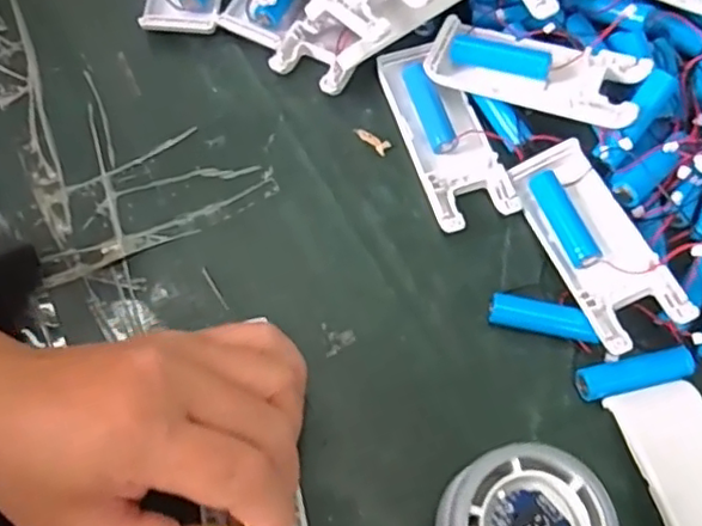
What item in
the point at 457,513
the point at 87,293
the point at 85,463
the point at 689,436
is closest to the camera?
the point at 85,463

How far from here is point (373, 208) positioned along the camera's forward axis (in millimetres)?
353

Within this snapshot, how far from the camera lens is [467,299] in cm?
33.6

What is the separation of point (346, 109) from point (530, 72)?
96 mm

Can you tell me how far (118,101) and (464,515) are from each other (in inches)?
10.41

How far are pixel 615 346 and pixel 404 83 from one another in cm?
17.1

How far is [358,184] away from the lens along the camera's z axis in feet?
1.18

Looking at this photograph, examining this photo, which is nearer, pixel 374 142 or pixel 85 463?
pixel 85 463

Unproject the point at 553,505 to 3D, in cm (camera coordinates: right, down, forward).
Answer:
(7.3, 8.8, 25.8)

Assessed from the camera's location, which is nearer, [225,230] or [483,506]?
[483,506]

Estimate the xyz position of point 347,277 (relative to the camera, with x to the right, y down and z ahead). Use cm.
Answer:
(-0.2, 0.7, 33.7)

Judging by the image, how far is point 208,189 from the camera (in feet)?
1.16

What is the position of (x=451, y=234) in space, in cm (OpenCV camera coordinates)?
(4.9, -1.4, 34.5)

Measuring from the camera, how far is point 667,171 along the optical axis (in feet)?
1.11

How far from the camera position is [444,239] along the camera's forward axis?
1.133ft

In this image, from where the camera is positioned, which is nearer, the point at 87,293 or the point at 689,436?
the point at 689,436

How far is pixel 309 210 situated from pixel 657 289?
0.539 ft

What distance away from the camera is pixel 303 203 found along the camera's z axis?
35.3 centimetres

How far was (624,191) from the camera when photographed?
1.094ft

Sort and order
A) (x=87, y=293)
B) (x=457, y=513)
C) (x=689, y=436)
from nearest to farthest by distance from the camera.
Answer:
(x=457, y=513), (x=689, y=436), (x=87, y=293)

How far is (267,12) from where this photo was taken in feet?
1.23

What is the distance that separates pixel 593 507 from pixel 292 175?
0.669 feet

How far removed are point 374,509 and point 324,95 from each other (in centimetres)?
20.9
